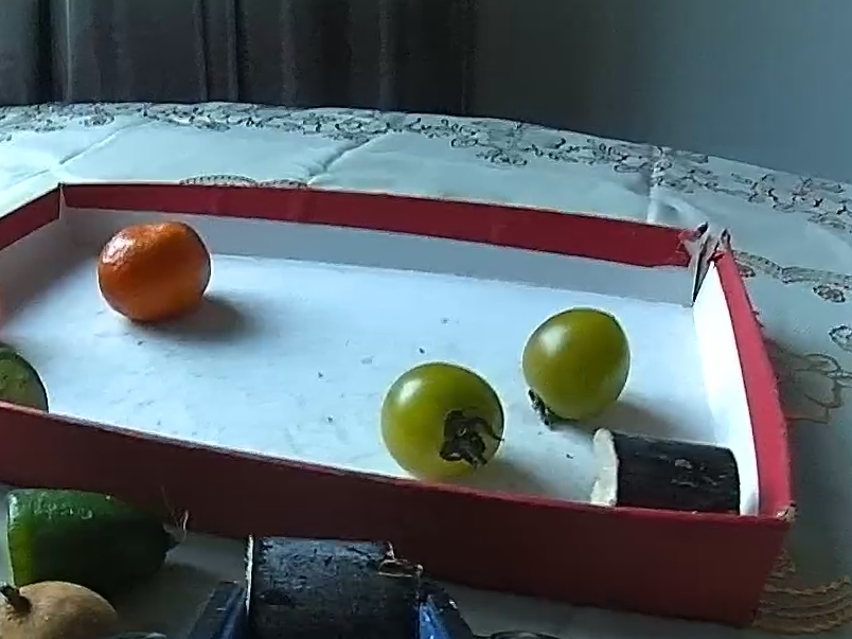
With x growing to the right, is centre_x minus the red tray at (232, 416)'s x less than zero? no
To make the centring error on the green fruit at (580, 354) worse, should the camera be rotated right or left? left
